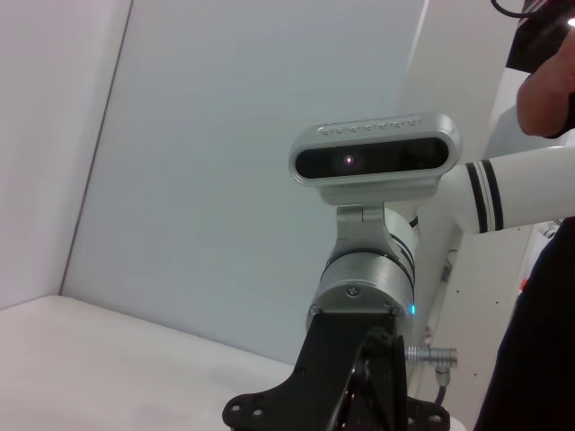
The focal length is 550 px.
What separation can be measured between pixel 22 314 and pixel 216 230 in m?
0.262

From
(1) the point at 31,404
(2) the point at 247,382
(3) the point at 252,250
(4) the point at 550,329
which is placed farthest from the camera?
(4) the point at 550,329

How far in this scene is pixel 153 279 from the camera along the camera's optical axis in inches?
30.62

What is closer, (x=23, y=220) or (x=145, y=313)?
(x=23, y=220)

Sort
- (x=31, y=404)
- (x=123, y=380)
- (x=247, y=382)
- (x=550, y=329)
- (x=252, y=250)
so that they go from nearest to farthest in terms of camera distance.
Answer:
(x=31, y=404)
(x=123, y=380)
(x=247, y=382)
(x=252, y=250)
(x=550, y=329)

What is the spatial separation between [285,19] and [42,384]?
20.65 inches

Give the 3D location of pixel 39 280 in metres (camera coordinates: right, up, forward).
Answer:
(-0.320, -0.083, 0.731)

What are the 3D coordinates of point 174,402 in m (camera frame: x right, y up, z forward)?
(-0.107, -0.185, 0.550)

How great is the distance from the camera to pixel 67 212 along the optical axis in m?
0.755

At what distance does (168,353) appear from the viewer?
0.680 m

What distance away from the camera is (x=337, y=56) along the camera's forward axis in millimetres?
722

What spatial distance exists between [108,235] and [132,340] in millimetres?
172

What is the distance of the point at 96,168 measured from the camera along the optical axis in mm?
783

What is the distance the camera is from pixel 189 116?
759 mm

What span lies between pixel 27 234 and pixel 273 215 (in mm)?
308

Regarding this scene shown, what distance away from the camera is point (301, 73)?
2.397 feet

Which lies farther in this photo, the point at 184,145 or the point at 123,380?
the point at 184,145

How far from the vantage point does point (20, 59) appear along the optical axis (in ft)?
1.905

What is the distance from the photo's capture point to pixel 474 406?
1.928 meters

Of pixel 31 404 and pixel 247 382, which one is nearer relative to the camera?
pixel 31 404

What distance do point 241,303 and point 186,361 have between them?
12.4cm

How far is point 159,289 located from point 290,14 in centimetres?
41.8

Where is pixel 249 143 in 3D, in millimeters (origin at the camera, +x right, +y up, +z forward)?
(-44, 102, 747)
